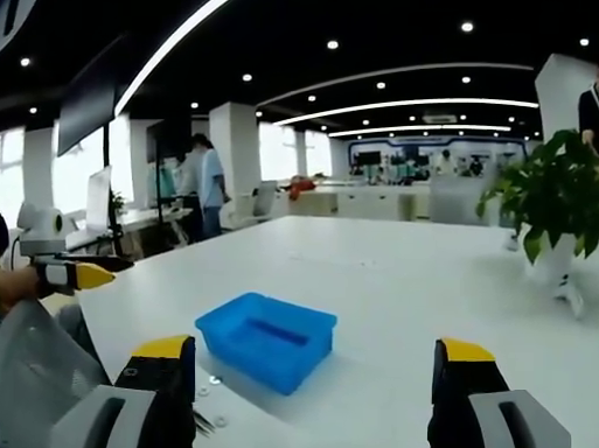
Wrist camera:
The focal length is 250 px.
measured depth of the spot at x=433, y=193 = 1.50 m
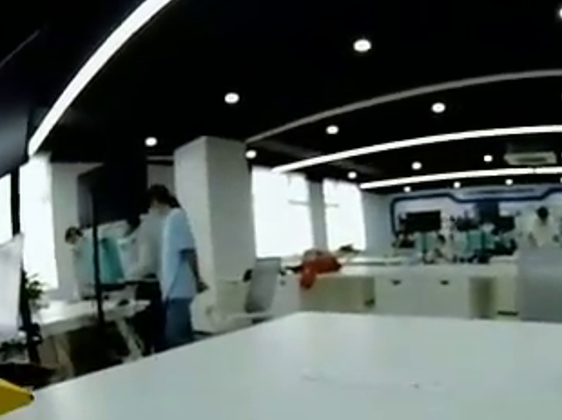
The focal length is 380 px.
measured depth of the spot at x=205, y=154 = 4.27 m
